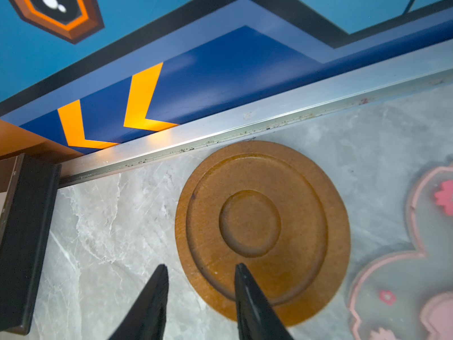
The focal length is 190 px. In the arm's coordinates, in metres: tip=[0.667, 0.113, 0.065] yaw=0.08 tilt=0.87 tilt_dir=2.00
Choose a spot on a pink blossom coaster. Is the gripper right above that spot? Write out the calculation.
Pink blossom coaster: at (415, 291)
Going straight down, the gripper lands at: (220, 263)
Gap right in the picture ≈ 0.101 m
Gap up in the picture ≈ -0.008 m
Picture right, in the arm's axes = (cos(yaw), sin(yaw)) = (cos(0.08), sin(0.08)) = (0.997, 0.080)
Picture up, in the arm's axes = (-sin(yaw), cos(yaw)) = (-0.080, 0.997)
Move = gap right * picture right + gap up * picture up = 0.101 * (0.997, 0.080) + (-0.008) * (-0.080, 0.997) = (0.101, 0.000) m
Target = tip + move = (0.667, 0.113) + (0.101, 0.000) = (0.768, 0.113) m
Length of the move = sqrt(0.101^2 + 0.000^2) = 0.101 m
Lined up (within 0.02 m)? 0.101 >= 0.02, so no
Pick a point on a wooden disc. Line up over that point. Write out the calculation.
Wooden disc: at (262, 213)
Going straight down, the gripper lands at: (220, 263)
Gap right in the picture ≈ 0.030 m
Gap up in the picture ≈ 0.030 m
Picture right, in the arm's axes = (cos(yaw), sin(yaw)) = (cos(0.08), sin(0.08)) = (0.997, 0.080)
Picture up, in the arm's axes = (-sin(yaw), cos(yaw)) = (-0.080, 0.997)
Move = gap right * picture right + gap up * picture up = 0.030 * (0.997, 0.080) + 0.030 * (-0.080, 0.997) = (0.028, 0.032) m
Target = tip + move = (0.667, 0.113) + (0.028, 0.032) = (0.695, 0.145) m
Length of the move = sqrt(0.028^2 + 0.032^2) = 0.043 m
Lined up before the move (within 0.02 m)? 0.043 >= 0.02, so no
